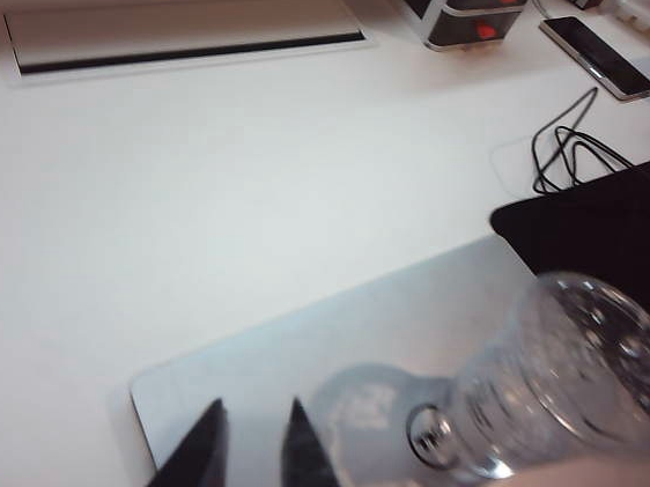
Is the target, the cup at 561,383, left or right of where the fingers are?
right
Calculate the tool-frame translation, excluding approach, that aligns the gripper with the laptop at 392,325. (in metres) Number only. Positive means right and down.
[0.067, 0.175]
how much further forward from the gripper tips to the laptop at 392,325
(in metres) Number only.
0.225
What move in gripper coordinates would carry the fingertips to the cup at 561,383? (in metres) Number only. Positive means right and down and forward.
[0.121, 0.104, 0.107]
